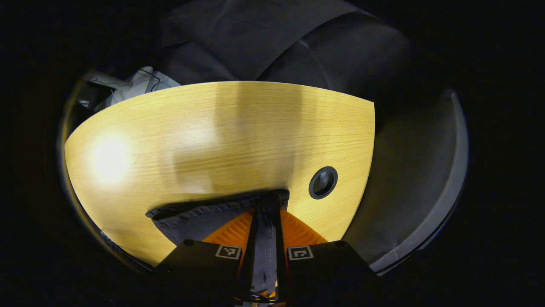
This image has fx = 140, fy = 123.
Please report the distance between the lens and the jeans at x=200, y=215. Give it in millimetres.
117 millimetres
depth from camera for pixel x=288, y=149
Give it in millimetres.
154 millimetres
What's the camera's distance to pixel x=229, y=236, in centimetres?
8.2 centimetres
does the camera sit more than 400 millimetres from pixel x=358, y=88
no
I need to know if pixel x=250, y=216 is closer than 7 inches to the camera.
yes
